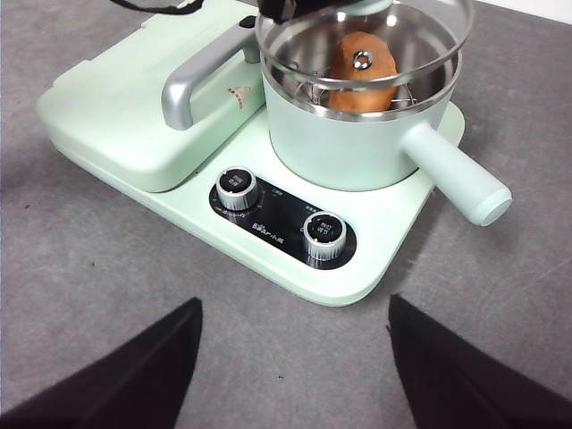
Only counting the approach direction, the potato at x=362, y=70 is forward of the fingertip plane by 23.0 centimeters.
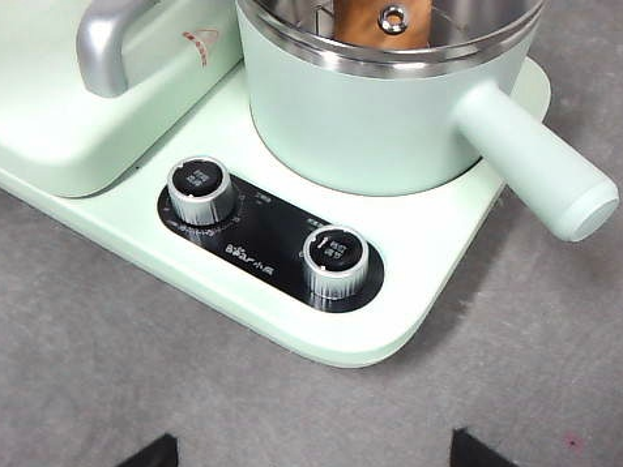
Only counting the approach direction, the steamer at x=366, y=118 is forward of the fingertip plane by 19.5 centimeters.
